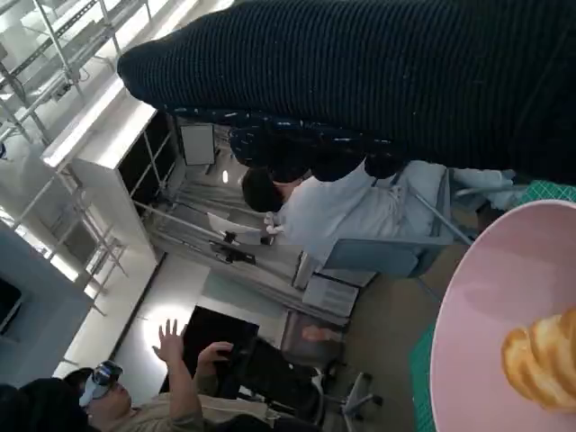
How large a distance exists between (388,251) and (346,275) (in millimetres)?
2467

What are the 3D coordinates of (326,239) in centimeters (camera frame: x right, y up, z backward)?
(14.3, -9.2, -132.6)

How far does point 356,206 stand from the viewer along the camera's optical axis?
1326mm

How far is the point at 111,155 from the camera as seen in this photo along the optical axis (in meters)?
2.924

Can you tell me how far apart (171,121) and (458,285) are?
4753 mm

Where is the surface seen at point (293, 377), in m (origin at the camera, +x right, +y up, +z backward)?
(0.047, -1.121, -2.483)

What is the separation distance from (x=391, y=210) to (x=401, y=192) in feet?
0.272

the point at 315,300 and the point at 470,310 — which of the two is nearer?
the point at 470,310

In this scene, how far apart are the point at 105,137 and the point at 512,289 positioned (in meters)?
3.278

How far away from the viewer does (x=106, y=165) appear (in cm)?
287.9

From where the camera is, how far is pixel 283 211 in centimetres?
145.0

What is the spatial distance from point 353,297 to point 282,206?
8.522 feet

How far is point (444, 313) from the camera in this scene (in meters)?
0.317

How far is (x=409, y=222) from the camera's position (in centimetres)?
132.5

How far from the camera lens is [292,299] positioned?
13.269 ft

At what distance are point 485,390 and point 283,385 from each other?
236.7 cm

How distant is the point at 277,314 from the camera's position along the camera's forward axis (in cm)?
428.5

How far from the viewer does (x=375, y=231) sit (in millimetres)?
1309

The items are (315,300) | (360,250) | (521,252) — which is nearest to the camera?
(521,252)

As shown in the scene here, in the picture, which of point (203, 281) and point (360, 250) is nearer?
point (360, 250)

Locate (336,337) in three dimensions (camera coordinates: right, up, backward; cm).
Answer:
(52.5, -130.9, -386.3)

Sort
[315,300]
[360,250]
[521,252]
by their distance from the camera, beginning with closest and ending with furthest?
[521,252] → [360,250] → [315,300]
